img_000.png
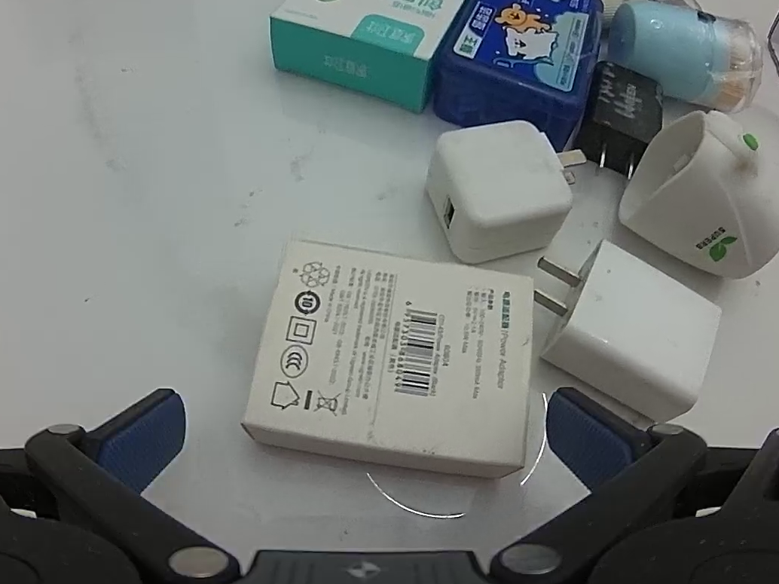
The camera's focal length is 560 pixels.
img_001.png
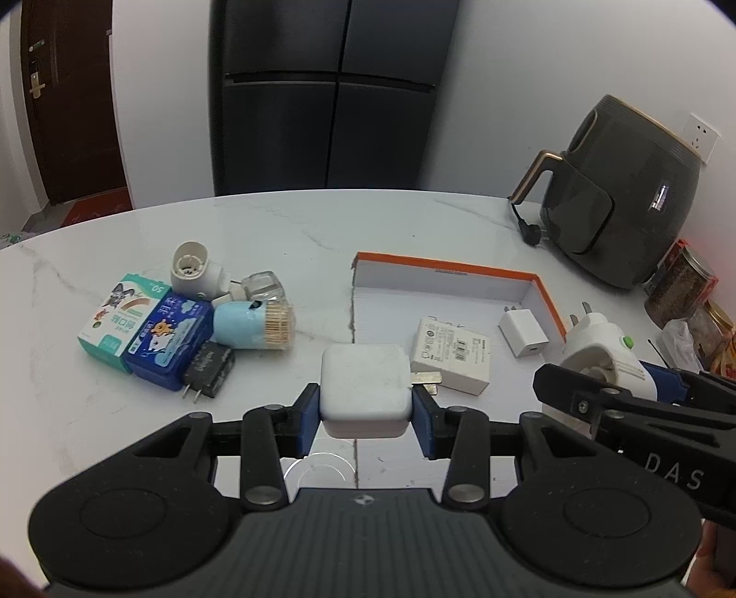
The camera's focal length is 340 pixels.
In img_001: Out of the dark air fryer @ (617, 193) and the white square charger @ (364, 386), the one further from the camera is the dark air fryer.
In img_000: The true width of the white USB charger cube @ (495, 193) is 5 cm.
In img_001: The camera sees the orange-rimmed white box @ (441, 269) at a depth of 38 cm.
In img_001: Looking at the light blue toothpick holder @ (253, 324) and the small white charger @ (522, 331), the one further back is the small white charger.
